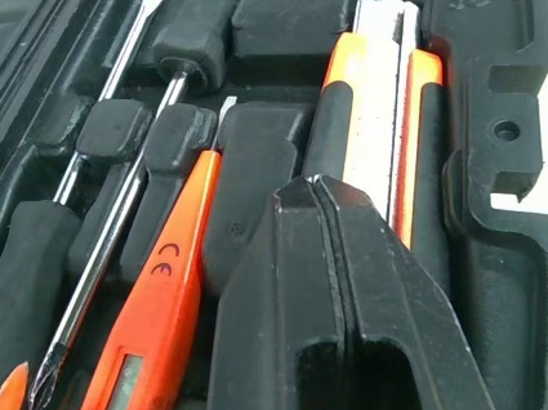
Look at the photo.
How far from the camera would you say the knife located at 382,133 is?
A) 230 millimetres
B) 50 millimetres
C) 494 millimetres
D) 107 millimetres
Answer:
D)
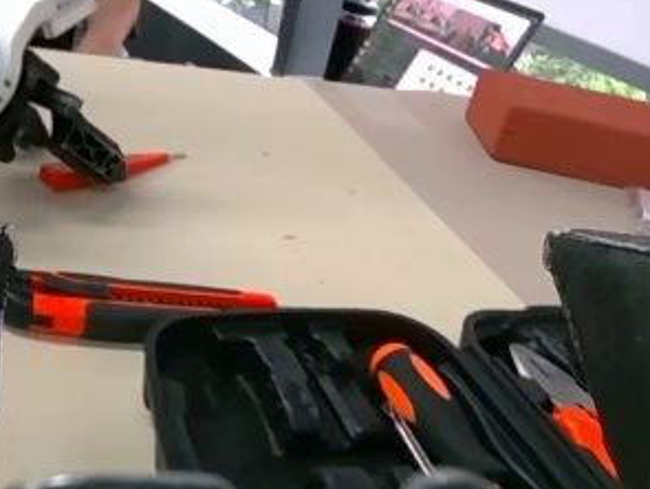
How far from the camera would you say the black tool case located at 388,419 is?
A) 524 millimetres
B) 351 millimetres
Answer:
B)
